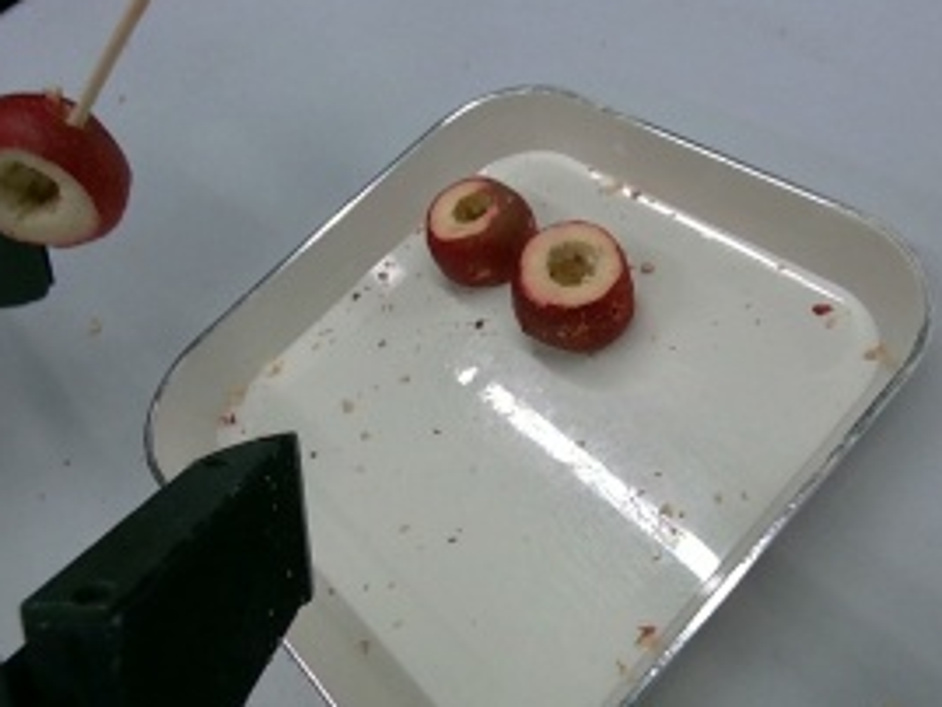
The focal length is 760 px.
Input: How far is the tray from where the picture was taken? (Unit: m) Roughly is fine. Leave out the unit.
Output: 0.17
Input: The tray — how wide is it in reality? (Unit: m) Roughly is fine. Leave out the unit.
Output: 0.15
